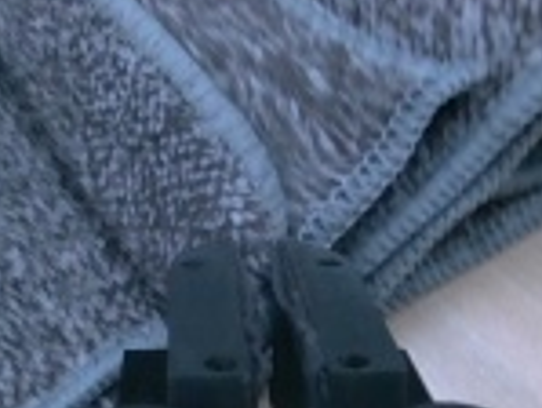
The actual distance between the point at (41,271) and the point at (52,52) is close to 4.3cm.
Relative to the camera, the point at (67,216) sits at a depth of 12.3cm.
Comparing the point at (41,271) and the point at (190,395), the more distant object is the point at (41,271).
